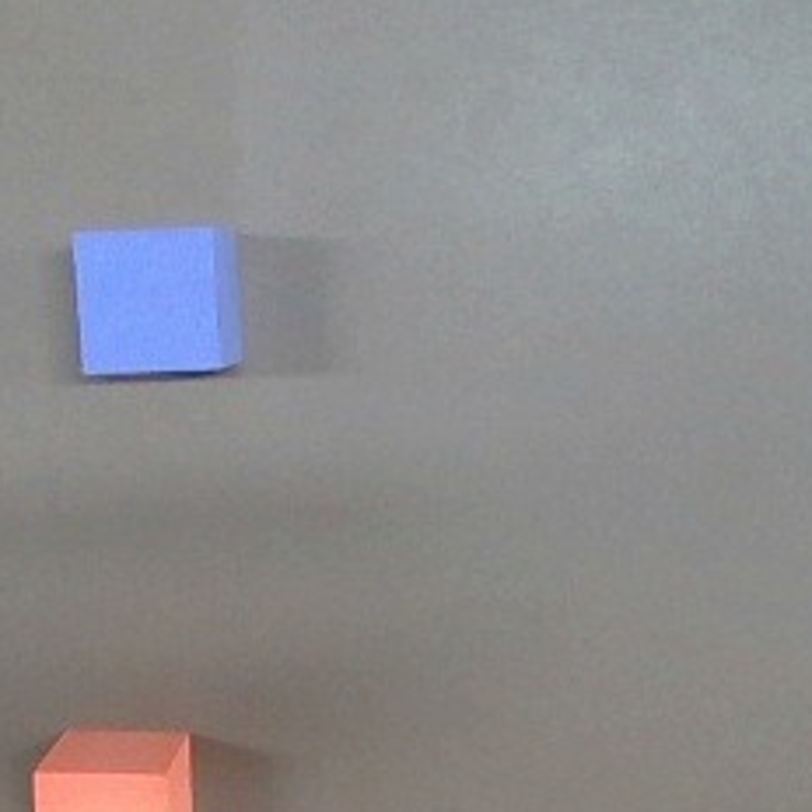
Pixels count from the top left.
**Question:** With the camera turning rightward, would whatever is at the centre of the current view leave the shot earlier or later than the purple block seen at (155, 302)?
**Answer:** Later

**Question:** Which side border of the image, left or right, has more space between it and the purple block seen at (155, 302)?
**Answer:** Right

